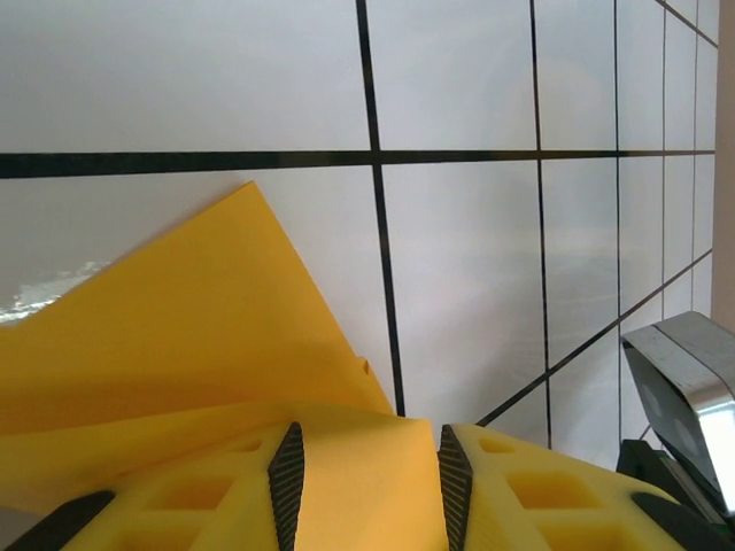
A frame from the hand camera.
(1) Give me the range from the camera to the spot at column 51, row 150. (Unit: millimeters)
Solution: The spot at column 51, row 150 lies at roughly 75 millimetres from the camera.
(2) Quick check: how far is the spot at column 733, row 387 from the spot at column 300, row 247? (Unit: millimeters)
Solution: The Euclidean distance from the spot at column 733, row 387 to the spot at column 300, row 247 measures 109 millimetres.
(3) Give the 3D distance separating the spot at column 237, row 501 and the spot at column 482, row 82. (Unit: millimeters)
Solution: Measured point to point, the spot at column 237, row 501 and the spot at column 482, row 82 are 154 millimetres apart.
(4) Q: distance between the spot at column 51, row 150 and the spot at column 431, row 439? (Unit: millimeters)
Solution: Between the spot at column 51, row 150 and the spot at column 431, row 439, the distance is 123 millimetres.
(5) Work out how far the spot at column 300, row 247 is from the camera's viewpoint. (Unit: millimeters)
Solution: The estimated depth of the spot at column 300, row 247 from the camera is 111 millimetres.
(6) depth of the spot at column 237, row 501
(Unit: millimeters)
Solution: Along the camera's viewing axis, the spot at column 237, row 501 is 62 millimetres out.
(7) Depth of the spot at column 482, row 82 from the viewer? (Unit: millimeters)
Solution: From where the picture was taken, the spot at column 482, row 82 is about 162 millimetres away.
